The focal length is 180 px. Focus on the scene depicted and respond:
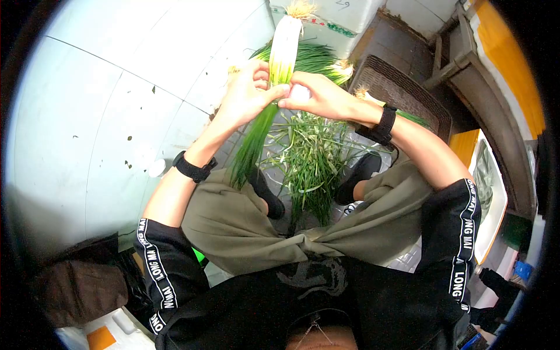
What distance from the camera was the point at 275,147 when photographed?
80.1cm

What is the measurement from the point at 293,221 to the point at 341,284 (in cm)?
48.0

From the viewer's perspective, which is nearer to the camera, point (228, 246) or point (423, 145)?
point (423, 145)

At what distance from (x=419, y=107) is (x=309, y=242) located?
91.6 cm

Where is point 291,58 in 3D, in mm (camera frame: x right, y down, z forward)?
(22, -194, 251)

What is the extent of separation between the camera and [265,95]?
257mm

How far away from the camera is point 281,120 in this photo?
2.598ft

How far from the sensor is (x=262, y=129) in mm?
340

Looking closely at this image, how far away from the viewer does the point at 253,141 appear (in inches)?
13.98

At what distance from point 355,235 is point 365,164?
485mm

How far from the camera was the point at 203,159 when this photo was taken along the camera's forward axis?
25.4cm

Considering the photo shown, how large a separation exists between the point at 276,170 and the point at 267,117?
0.500m

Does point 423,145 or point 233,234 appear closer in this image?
point 423,145

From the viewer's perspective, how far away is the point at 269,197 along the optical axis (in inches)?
31.63

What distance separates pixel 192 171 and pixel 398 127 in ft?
1.045

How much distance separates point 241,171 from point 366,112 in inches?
11.46

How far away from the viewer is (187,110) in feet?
2.011

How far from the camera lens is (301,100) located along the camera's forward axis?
0.283 meters

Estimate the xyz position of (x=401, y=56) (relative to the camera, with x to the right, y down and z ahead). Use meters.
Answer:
(0.716, -0.687, 0.671)

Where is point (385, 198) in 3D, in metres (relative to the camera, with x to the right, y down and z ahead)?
(0.214, 0.048, 0.306)
